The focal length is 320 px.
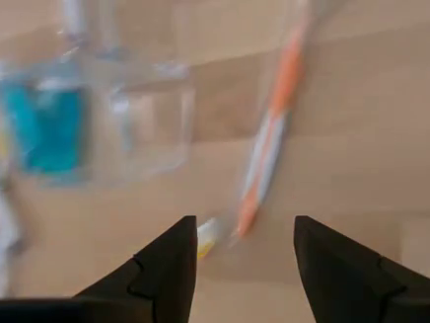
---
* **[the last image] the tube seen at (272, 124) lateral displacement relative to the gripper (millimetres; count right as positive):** 19
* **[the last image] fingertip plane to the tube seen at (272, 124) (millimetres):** 84
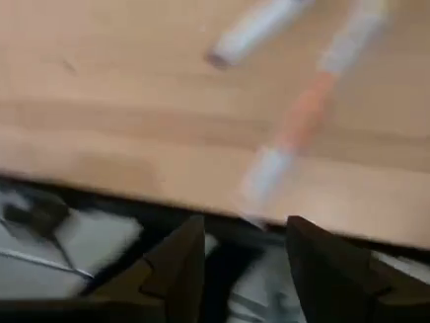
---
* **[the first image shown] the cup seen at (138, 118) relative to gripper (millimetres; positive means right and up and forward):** (-65, 16, 117)
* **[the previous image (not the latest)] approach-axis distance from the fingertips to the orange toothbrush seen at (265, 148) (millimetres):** 83
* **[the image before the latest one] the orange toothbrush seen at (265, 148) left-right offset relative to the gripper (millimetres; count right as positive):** 16
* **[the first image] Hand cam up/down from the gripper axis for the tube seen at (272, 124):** up
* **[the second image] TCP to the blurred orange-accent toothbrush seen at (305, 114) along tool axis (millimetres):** 107
